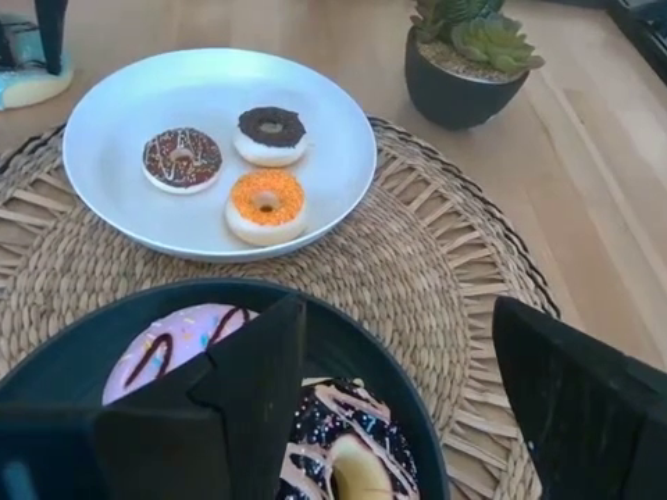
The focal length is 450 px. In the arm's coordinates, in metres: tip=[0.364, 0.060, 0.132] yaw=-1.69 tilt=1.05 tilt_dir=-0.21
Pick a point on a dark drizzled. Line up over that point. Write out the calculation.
Dark drizzled: at (350, 438)
Where the gripper would land: (358, 435)
Offset right in the image ≈ -0.003 m
Offset up in the image ≈ -0.001 m
Image right, in the arm's axes = (cos(yaw), sin(yaw)) = (cos(-1.69), sin(-1.69)) = (-0.119, -0.993)
Image up, in the arm's axes = (-sin(yaw), cos(yaw)) = (0.993, -0.119)
Move = offset right · image right + offset up · image up = -0.003 · (-0.119, -0.993) + (-0.001) · (0.993, -0.119) = (-0.001, 0.003) m
Goal = tip + move = (0.364, 0.060) + (-0.001, 0.003) = (0.363, 0.063) m
Length of the move = √((-0.001)² + 0.003²) = 0.003 m
Lined up already (within 0.02 m)? 0.003 < 0.02, so yes
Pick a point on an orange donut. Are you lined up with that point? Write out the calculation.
Orange donut: at (267, 203)
Where the gripper would land: (358, 435)
Offset right in the image ≈ -0.054 m
Offset up in the image ≈ 0.140 m
Image right, in the arm's axes = (cos(yaw), sin(yaw)) = (cos(-1.69), sin(-1.69)) = (-0.119, -0.993)
Image up, in the arm's axes = (-sin(yaw), cos(yaw)) = (0.993, -0.119)
Move = offset right · image right + offset up · image up = -0.054 · (-0.119, -0.993) + 0.140 · (0.993, -0.119) = (0.145, 0.037) m
Goal = tip + move = (0.364, 0.060) + (0.145, 0.037) = (0.509, 0.097) m
Length of the move = √(0.145² + 0.037²) = 0.150 m
Lined up (within 0.02 m)? 0.150 ≥ 0.02, so no
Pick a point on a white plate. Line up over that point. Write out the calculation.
White plate: at (114, 182)
Where the gripper would land: (358, 435)
Offset right in the image ≈ -0.148 m
Offset up in the image ≈ 0.148 m
Image right, in the arm's axes = (cos(yaw), sin(yaw)) = (cos(-1.69), sin(-1.69)) = (-0.119, -0.993)
Image up, in the arm's axes = (-sin(yaw), cos(yaw)) = (0.993, -0.119)
Move = offset right · image right + offset up · image up = -0.148 · (-0.119, -0.993) + 0.148 · (0.993, -0.119) = (0.165, 0.129) m
Goal = tip + move = (0.364, 0.060) + (0.165, 0.129) = (0.529, 0.189) m
Length of the move = √(0.165² + 0.129²) = 0.209 m
Lined up already (within 0.02 m)? 0.209 ≥ 0.02, so no
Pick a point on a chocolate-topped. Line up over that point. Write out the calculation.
Chocolate-topped: at (268, 132)
Where the gripper would land: (358, 435)
Offset right in the image ≈ -0.061 m
Offset up in the image ≈ 0.198 m
Image right, in the arm's axes = (cos(yaw), sin(yaw)) = (cos(-1.69), sin(-1.69)) = (-0.119, -0.993)
Image up, in the arm's axes = (-sin(yaw), cos(yaw)) = (0.993, -0.119)
Move = offset right · image right + offset up · image up = -0.061 · (-0.119, -0.993) + 0.198 · (0.993, -0.119) = (0.204, 0.037) m
Goal = tip + move = (0.364, 0.060) + (0.204, 0.037) = (0.568, 0.097) m
Length of the move = √(0.204² + 0.037²) = 0.207 m
Lined up already (within 0.02 m)? 0.207 ≥ 0.02, so no
